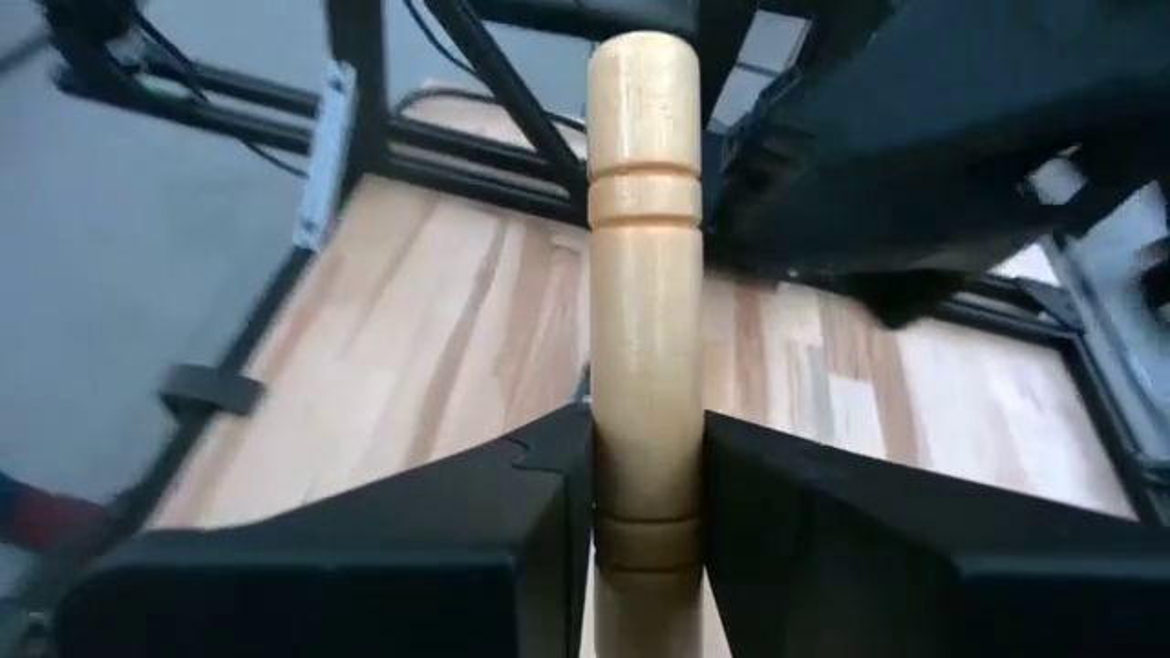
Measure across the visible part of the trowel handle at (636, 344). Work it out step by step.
Physical size ≈ 1.6 cm
Opposite edges: (591, 345), (699, 343)
Apparent size = √((699 - 591)² + (345 - 343)²) = 108 px
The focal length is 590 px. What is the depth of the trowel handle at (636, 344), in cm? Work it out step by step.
Depth = focal length × physical size / apparent size = 590 × 1.6 / 108 = 8.7 cm
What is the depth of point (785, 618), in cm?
6.3
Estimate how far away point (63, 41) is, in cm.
50.0
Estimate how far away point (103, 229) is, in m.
1.45
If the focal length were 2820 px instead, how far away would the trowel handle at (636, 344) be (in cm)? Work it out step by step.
Depth = focal length × physical size / apparent size = 2820 × 1.6 / 108 = 41.8 cm
